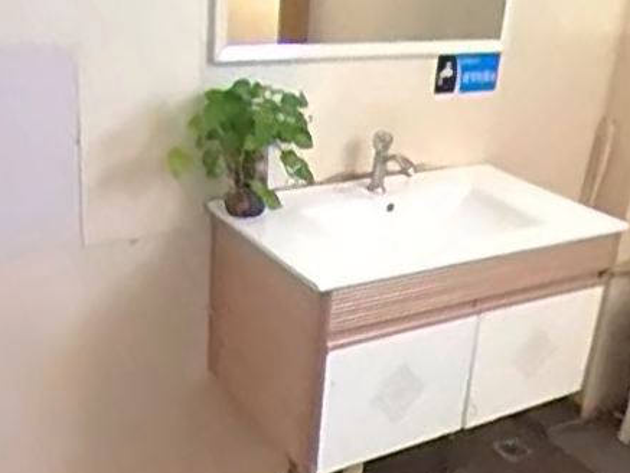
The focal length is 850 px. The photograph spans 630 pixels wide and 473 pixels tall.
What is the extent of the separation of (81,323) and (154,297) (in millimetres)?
153

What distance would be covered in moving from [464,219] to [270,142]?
46.6 cm

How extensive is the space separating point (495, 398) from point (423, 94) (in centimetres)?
60.4

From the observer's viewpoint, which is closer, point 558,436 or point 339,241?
point 339,241

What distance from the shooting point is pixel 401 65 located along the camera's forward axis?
157.8cm

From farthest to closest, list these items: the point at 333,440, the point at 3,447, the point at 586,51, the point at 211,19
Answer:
the point at 586,51
the point at 3,447
the point at 333,440
the point at 211,19

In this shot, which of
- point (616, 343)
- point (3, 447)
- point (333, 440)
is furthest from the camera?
point (616, 343)

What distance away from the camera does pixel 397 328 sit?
4.737ft

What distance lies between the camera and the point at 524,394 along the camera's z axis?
5.469ft

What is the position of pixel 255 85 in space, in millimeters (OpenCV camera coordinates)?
(-96, -243, 1374)

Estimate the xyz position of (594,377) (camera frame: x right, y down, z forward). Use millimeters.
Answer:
(730, 367, 2216)

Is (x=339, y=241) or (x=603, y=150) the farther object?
(x=603, y=150)

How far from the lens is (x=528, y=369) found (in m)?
1.643

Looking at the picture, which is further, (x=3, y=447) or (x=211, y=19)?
(x=3, y=447)

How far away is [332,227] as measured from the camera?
1.565 meters

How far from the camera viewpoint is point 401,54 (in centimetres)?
157.2

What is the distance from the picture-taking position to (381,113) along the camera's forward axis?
5.192 ft

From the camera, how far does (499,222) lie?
5.459ft

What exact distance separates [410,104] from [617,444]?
110.6cm

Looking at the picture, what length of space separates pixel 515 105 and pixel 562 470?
3.100 feet

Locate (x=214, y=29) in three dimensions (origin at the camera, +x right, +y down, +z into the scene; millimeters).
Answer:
(-159, -326, 1341)

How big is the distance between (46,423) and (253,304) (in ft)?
1.575

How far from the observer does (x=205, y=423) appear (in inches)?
67.88
